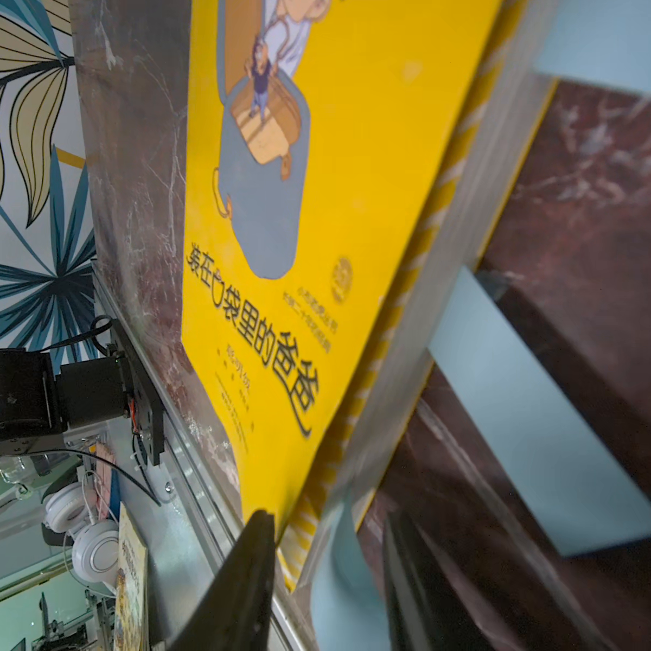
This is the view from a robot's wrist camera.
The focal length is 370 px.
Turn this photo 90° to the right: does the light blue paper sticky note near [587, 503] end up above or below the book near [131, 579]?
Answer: below
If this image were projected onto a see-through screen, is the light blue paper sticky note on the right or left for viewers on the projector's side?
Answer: right
